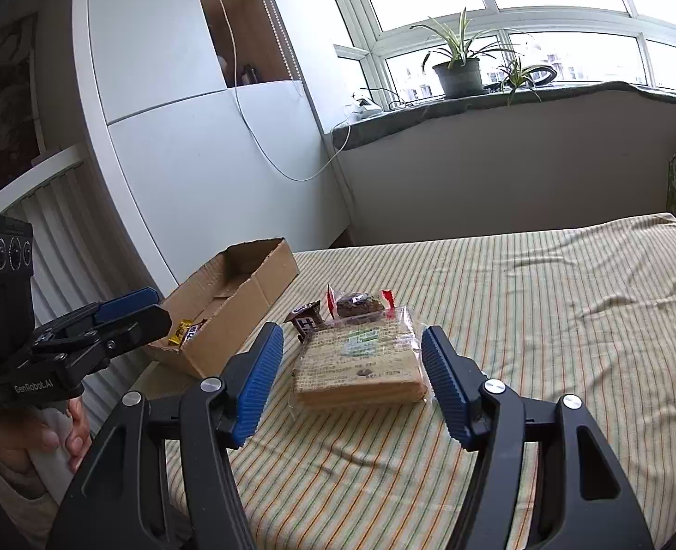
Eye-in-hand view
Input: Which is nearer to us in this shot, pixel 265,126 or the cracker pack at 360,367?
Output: The cracker pack at 360,367 is nearer the lens.
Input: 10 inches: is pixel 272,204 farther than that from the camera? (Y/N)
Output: Y
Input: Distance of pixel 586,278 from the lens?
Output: 22.0 centimetres from the camera.
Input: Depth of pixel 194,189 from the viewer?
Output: Pixel 194,189 sits about 47.9 centimetres away.
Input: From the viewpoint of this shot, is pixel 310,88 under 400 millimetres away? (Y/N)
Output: N
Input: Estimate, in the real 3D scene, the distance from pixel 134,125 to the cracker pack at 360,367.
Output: Somewhere around 51.6 centimetres.
